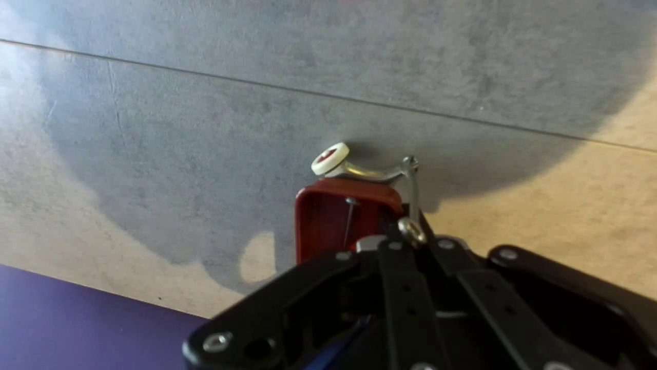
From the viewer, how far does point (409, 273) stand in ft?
0.345

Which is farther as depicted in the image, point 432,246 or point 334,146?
point 334,146

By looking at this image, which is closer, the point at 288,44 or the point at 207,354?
the point at 207,354

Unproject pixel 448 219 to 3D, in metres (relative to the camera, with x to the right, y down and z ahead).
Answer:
(0.065, 0.018, 0.207)

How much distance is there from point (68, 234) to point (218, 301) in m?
0.131

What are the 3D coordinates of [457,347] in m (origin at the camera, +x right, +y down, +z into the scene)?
(0.029, 0.036, 0.085)

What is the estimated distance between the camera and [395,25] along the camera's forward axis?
156 mm

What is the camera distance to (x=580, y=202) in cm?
18.3

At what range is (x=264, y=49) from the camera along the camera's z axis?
0.576 ft

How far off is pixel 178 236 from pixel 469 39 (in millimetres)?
225

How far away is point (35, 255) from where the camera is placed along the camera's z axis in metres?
0.333

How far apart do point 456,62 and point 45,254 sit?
364 mm

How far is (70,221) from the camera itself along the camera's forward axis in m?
0.291

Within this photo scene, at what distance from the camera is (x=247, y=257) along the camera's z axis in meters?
0.267

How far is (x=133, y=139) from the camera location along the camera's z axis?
0.743 feet

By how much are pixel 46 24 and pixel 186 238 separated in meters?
0.149
